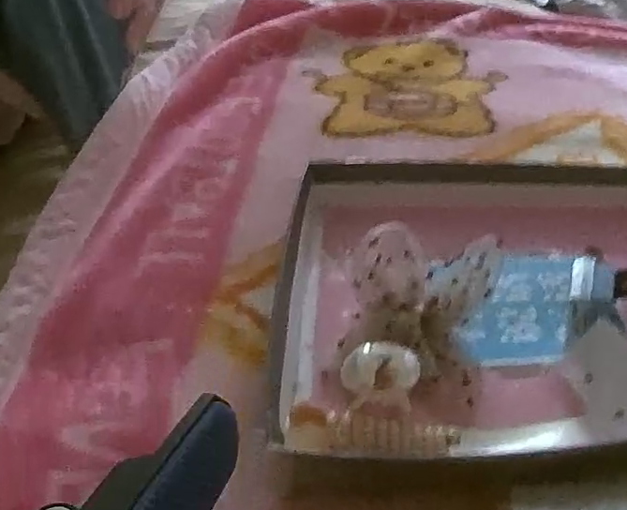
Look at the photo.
> Can you see whether the shallow dark-rimmed tray at (502, 179) or the spotted sheer bow at (390, 271) is farther from the camera?
the shallow dark-rimmed tray
> Is the separation between the white rounded clip at (380, 369) and the camera under 0.52 meters? (Y/N)
Y
> the depth at the blue printed card at (516, 308)?
0.331 meters
> How far away from the viewer does pixel (576, 411) sit?
0.275 meters
> Which is closer to where the photo was taken from, the pink bear-print blanket at (160, 247) or the beaded cream clip at (385, 435)?
the beaded cream clip
> How far apart, point to point, are the pink bear-print blanket at (160, 247) and pixel (523, 116)?
0.346 meters
> depth check: pixel (35, 108) beyond pixel (622, 100)? (Y/N)
N
> How far is pixel (523, 116) from me, looking through this camera?
0.509 meters
